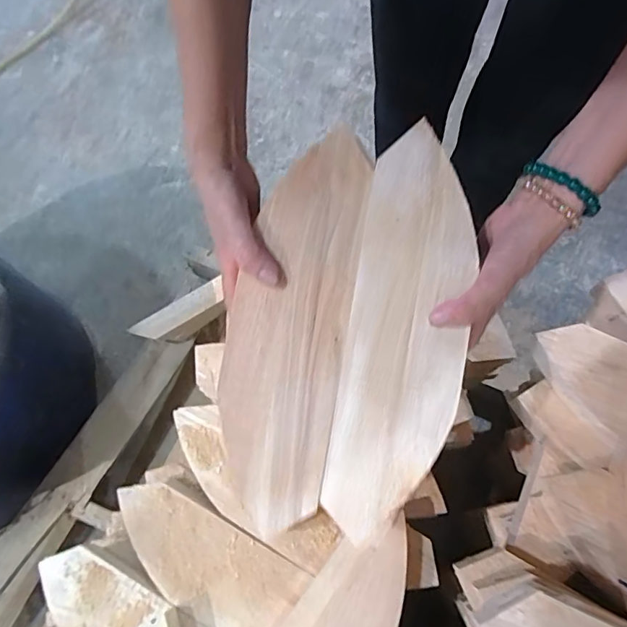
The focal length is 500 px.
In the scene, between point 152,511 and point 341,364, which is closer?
point 341,364

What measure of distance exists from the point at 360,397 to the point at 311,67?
1.070 m

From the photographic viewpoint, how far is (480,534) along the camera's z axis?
761mm

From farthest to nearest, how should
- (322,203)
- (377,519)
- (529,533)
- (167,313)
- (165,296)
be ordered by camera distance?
(165,296) > (167,313) > (529,533) > (322,203) > (377,519)

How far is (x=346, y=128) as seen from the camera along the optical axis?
41.8 centimetres

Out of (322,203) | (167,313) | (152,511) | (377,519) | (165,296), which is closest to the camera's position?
(377,519)

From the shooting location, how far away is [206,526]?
526 mm

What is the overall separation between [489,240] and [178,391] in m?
0.724

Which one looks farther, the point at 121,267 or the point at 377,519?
the point at 121,267

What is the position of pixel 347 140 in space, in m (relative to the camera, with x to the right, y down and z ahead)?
(0.029, -0.141, 0.415)

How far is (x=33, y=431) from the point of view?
890 millimetres

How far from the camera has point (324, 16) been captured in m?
1.287

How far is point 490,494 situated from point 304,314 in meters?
0.645

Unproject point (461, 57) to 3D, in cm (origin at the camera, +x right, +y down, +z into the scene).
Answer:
(18.6, -31.7, 62.9)

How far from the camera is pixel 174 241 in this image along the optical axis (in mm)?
1098

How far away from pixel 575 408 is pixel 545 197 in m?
0.212

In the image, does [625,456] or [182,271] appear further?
[182,271]

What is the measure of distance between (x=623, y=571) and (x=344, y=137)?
1.373 feet

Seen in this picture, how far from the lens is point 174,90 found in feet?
4.127

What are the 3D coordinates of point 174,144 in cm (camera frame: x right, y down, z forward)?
(-31.9, -38.9, 119.6)

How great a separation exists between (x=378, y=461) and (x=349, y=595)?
0.595 ft

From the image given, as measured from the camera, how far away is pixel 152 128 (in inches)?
48.14

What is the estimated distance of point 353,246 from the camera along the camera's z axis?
0.405 meters
